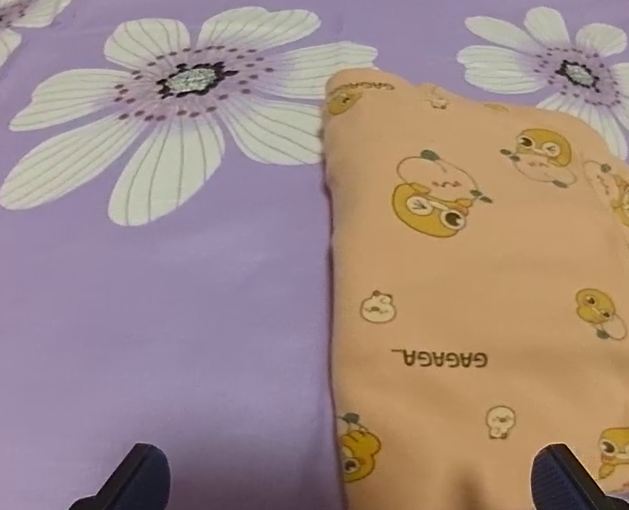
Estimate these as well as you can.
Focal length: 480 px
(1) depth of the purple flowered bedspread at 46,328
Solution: The estimated depth of the purple flowered bedspread at 46,328 from the camera is 7.2 in.
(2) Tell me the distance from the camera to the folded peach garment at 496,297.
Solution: The folded peach garment at 496,297 lies at roughly 7.0 in from the camera.
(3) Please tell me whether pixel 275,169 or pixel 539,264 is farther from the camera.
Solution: Of pixel 275,169 and pixel 539,264, the one sitting further away is pixel 275,169.
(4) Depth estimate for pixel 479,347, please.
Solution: The range from the camera to pixel 479,347 is 6.6 in.
